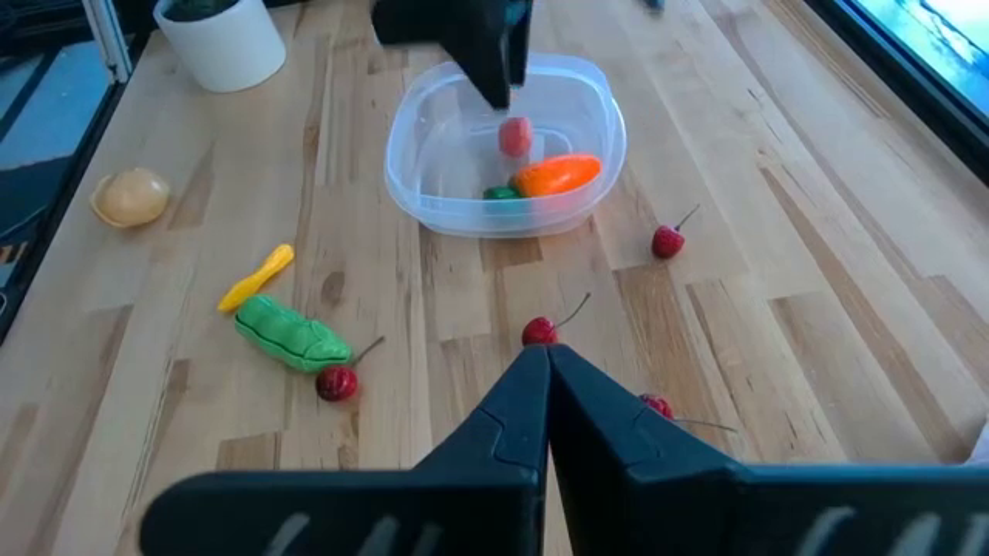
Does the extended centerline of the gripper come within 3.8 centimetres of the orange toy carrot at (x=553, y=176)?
Yes.
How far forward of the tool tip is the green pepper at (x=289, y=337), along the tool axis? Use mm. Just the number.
187
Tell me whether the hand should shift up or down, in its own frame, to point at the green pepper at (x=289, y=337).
down
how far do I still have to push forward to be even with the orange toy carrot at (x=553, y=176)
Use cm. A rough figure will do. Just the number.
26
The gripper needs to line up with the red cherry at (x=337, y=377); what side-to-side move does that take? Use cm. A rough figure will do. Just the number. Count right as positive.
-11
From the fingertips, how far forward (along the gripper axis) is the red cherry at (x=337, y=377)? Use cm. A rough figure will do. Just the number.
18
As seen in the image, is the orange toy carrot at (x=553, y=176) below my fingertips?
No.
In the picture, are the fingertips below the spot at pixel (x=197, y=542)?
No.
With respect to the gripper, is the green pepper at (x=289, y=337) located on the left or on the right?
left
